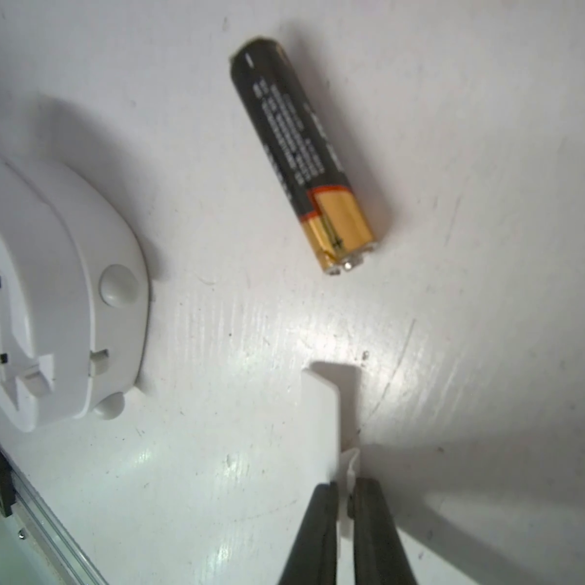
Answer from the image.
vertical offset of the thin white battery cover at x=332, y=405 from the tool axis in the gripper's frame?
up: 0.023 m
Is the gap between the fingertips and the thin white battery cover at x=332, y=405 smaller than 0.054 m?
yes
